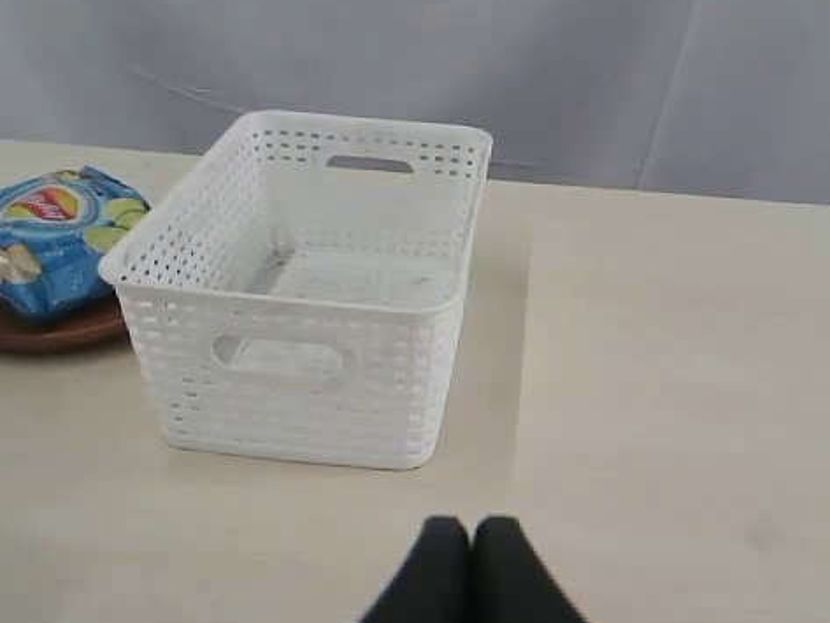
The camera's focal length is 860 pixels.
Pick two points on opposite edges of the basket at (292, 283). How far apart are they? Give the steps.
True size: about 14.7 cm
Opposite edges: (100, 267), (463, 301)
Size in pixels = sqrt((463 - 100)^2 + (301 - 267)^2) = 365 px
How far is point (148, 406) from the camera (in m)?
0.422
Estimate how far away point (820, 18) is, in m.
0.887
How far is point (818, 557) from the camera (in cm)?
36.1
